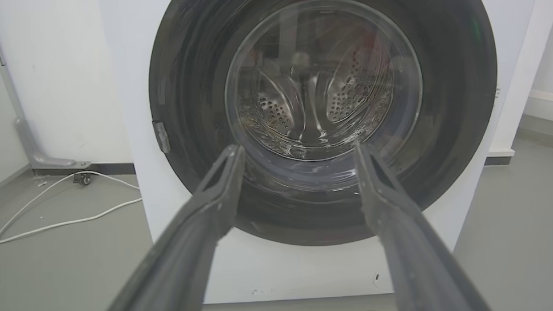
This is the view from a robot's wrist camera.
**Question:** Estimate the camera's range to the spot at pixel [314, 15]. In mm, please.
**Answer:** Somewhere near 387 mm.

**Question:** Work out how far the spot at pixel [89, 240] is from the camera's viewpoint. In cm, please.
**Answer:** The camera is 88.3 cm from the spot at pixel [89, 240].

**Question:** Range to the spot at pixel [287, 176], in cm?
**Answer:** It's 51.7 cm away.

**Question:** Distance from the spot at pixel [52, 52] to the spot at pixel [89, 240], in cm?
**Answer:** They're about 62.8 cm apart.

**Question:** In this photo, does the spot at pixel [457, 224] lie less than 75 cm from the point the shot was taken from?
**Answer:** yes

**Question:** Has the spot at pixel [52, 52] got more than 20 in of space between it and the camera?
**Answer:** yes

